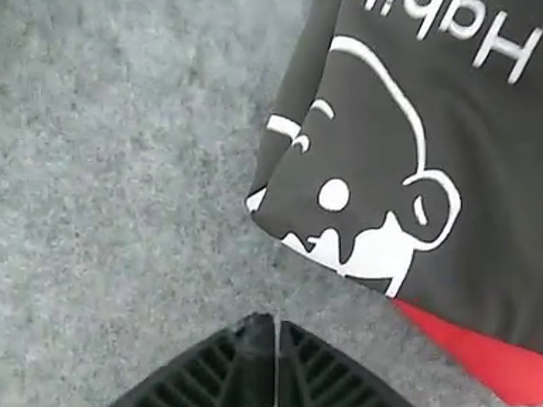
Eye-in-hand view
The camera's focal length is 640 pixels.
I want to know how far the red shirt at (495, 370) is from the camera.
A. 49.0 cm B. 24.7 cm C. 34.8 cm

B

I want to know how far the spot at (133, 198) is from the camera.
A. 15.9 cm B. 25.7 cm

B

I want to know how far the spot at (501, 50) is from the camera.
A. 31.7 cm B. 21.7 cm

B

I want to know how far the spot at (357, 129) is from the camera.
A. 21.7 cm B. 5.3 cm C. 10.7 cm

A

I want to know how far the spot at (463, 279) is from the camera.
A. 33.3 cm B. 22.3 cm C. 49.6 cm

B

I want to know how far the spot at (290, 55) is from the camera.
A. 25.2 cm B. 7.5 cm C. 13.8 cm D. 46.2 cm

A

